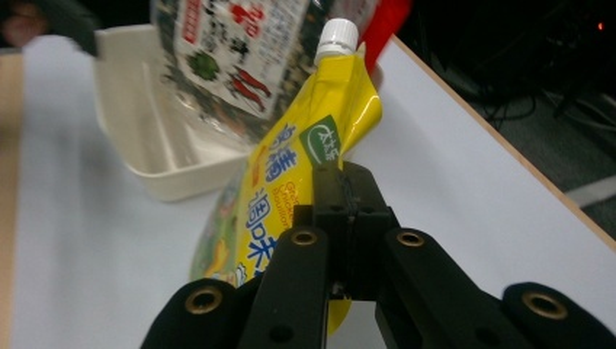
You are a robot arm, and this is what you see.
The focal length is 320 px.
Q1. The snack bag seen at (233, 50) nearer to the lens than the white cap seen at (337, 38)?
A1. No

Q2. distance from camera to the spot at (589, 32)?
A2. It's roughly 1.419 m from the lens.

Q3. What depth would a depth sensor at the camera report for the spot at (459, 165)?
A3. That's 0.360 m.

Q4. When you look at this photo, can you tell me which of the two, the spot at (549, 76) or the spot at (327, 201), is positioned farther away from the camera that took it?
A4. Probably the spot at (549, 76).

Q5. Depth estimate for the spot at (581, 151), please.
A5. Around 1.386 m.

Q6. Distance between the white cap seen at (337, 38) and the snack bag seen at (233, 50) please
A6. Just about 0.122 m.

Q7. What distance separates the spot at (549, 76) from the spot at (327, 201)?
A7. Estimated: 1.921 m.

